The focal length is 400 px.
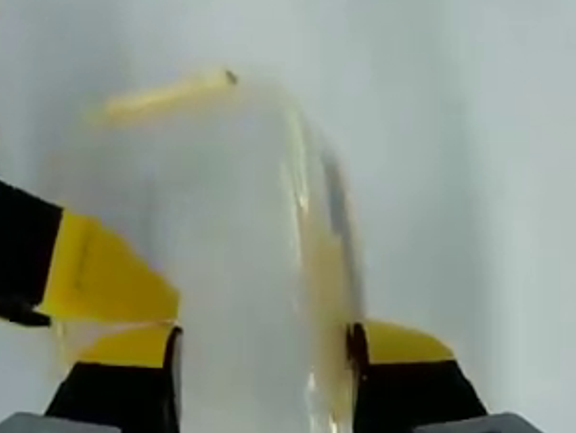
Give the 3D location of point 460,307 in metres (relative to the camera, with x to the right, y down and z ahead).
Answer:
(0.083, 0.047, 0.183)

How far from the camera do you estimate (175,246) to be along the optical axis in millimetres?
215

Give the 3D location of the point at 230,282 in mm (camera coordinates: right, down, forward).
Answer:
(-29, 35, 208)

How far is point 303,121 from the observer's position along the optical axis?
199 mm

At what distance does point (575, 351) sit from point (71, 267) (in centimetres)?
22.8

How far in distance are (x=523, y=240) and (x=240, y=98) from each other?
0.165m

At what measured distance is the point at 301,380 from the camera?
7.84 inches

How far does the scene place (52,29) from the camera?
9.57 inches

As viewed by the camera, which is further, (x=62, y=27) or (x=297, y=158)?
(x=62, y=27)

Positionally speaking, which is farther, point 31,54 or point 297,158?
point 31,54

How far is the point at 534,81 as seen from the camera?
175mm

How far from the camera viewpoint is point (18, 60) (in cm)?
25.0

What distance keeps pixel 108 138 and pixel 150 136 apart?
31mm

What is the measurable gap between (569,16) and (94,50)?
0.984 feet

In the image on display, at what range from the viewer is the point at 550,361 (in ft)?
0.561

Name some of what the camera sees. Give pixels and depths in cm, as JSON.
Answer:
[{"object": "container", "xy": [236, 296], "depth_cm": 20.7}, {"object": "yellow latch", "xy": [163, 96], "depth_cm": 21.9}]

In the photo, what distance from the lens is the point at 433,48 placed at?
0.613 ft
